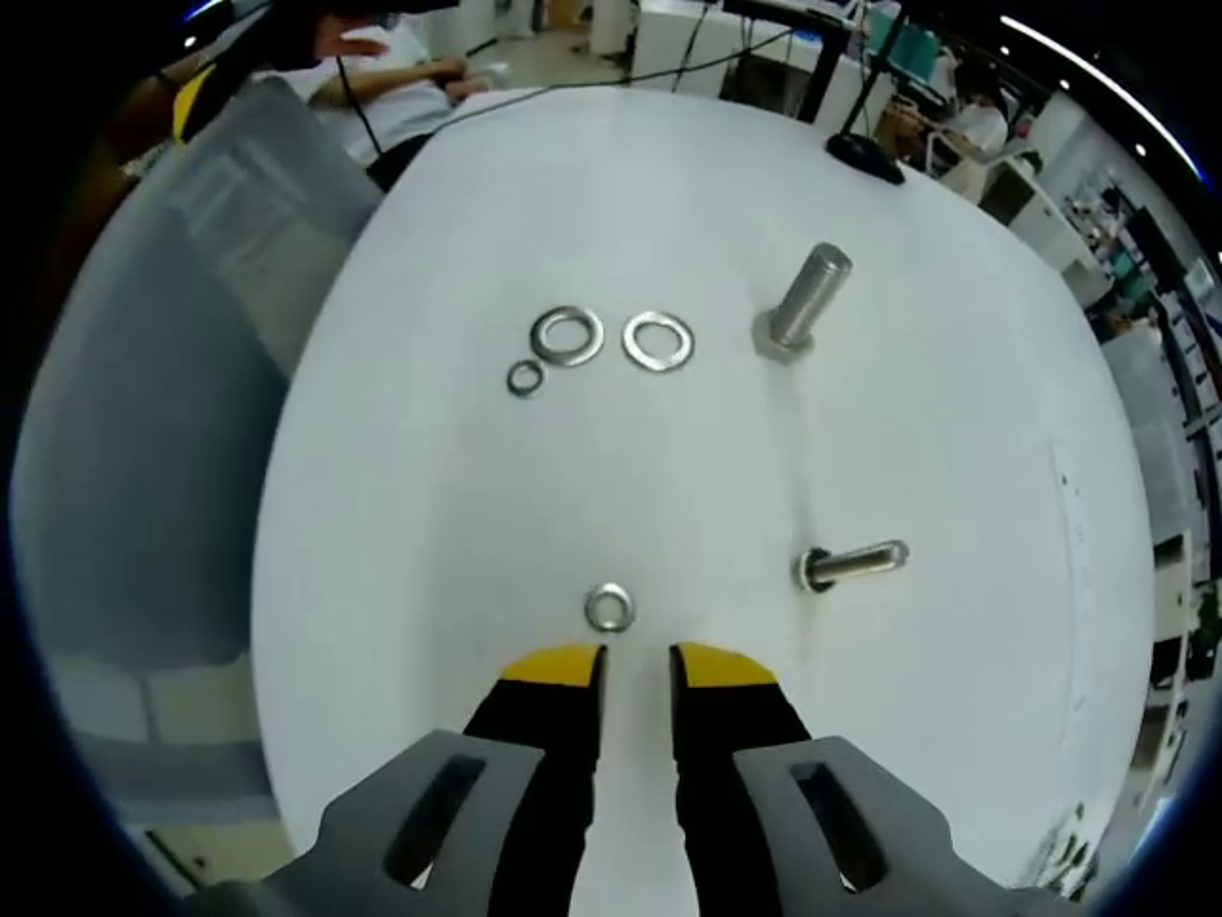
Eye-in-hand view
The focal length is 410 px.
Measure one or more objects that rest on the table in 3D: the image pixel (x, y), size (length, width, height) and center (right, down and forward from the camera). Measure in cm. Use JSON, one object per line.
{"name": "silver metal bolt", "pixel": [818, 570], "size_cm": [1.6, 1.4, 6.1], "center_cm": [8.3, 3.8, 12.7]}

